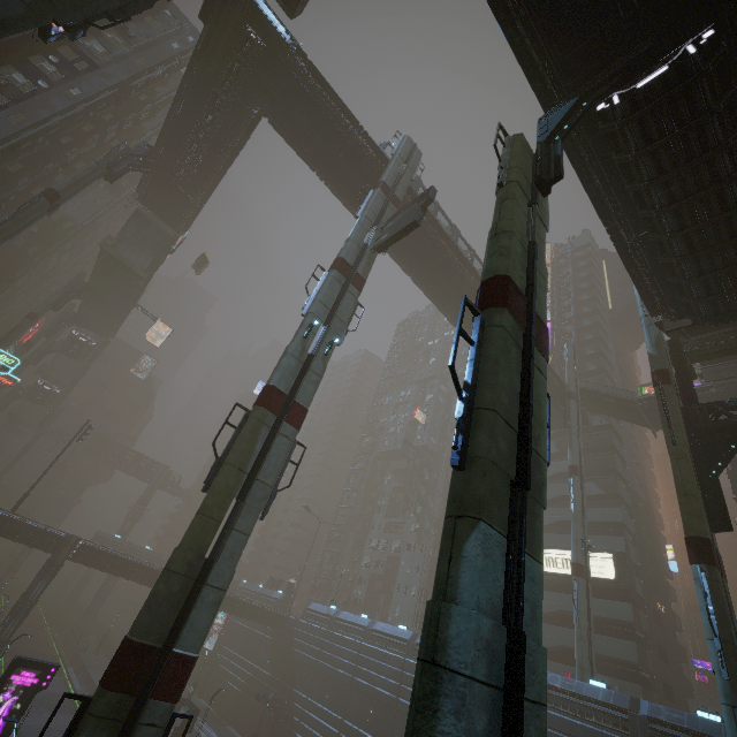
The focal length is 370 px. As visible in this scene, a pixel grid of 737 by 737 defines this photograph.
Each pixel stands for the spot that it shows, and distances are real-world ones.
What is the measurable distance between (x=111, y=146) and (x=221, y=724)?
69.9 m

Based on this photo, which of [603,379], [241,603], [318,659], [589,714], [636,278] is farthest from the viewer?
[603,379]

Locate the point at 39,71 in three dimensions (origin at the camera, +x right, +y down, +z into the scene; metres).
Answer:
(-27.30, -24.62, 30.59)

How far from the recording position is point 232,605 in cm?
4328

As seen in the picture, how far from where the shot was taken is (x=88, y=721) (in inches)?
368

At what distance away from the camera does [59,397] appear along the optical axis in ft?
221

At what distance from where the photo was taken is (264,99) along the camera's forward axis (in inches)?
1088

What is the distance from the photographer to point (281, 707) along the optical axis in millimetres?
39312

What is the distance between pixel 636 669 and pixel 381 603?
114ft

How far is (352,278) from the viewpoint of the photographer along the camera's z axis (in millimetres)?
20750

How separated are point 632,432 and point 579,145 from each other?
49.7m

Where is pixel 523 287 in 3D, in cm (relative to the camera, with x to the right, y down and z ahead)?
(368, -193, 875)

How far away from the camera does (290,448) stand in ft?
50.6

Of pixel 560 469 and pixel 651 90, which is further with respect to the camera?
pixel 560 469

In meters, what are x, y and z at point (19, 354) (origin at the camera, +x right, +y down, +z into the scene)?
(-47.45, -1.95, 50.03)

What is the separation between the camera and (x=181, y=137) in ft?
105

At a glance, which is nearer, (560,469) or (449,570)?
(449,570)

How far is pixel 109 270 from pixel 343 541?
5536cm

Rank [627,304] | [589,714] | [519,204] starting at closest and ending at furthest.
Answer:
[519,204] → [589,714] → [627,304]

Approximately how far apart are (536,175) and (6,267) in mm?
60175

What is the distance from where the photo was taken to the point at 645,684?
32500 millimetres

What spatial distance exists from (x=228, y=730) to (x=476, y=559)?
56012 mm
